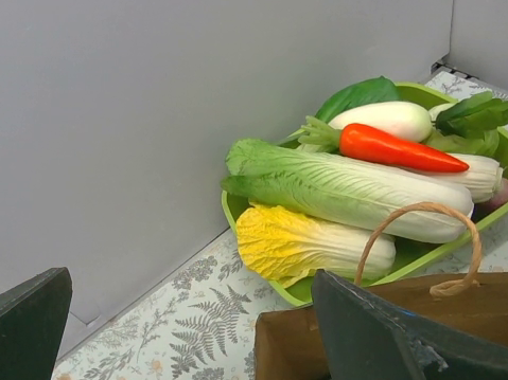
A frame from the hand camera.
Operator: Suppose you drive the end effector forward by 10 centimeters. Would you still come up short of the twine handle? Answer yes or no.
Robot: No.
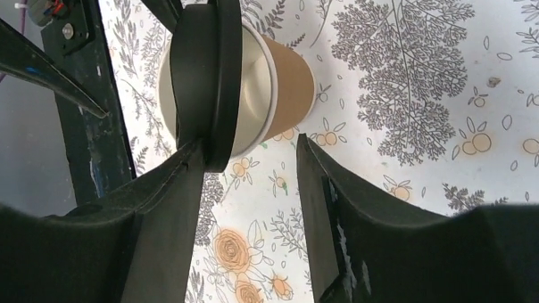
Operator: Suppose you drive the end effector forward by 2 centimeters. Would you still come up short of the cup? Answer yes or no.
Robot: Yes.
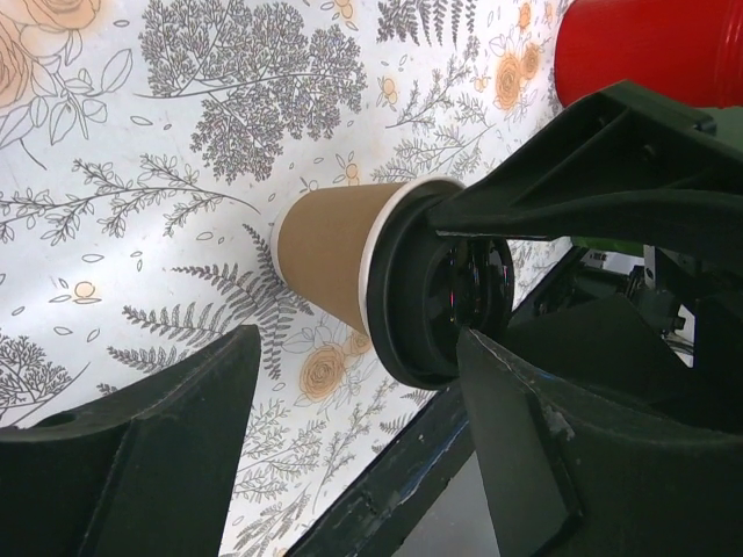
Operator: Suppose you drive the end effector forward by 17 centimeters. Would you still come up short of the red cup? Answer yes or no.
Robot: Yes.
